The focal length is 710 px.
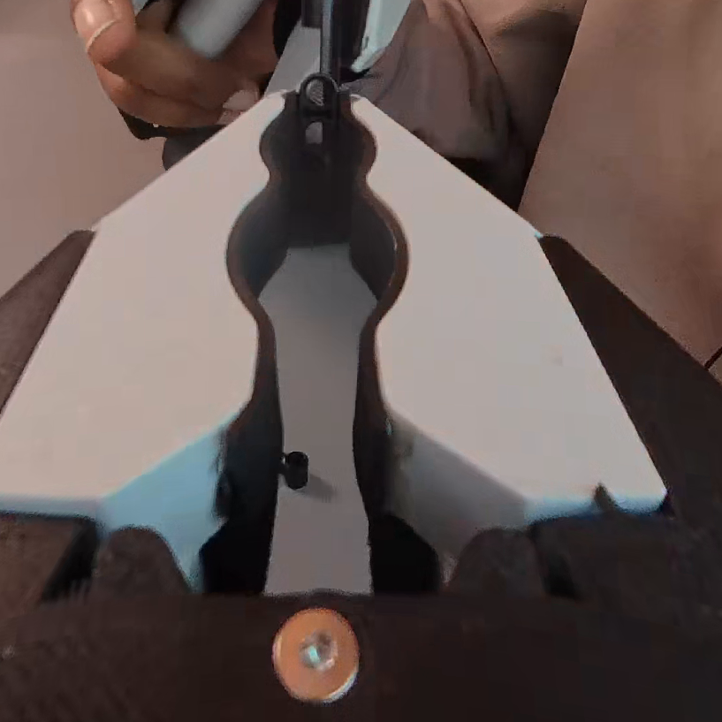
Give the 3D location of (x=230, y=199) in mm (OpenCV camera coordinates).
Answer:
(-19, -24, 99)

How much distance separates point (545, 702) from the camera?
0.057 meters

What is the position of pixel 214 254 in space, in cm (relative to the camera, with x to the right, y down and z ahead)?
(-1.9, -1.4, 9.1)

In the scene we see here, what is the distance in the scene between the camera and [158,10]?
0.719 feet

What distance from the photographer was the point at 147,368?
3.07 inches

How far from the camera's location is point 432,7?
39.2 cm

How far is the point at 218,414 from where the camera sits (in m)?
0.075

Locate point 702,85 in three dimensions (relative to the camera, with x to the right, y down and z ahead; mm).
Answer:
(129, -106, 260)

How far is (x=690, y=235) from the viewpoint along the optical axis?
26.9cm

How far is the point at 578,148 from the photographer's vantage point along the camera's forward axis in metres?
0.315

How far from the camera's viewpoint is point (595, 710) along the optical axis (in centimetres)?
5.7

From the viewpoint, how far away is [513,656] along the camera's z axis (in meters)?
0.058
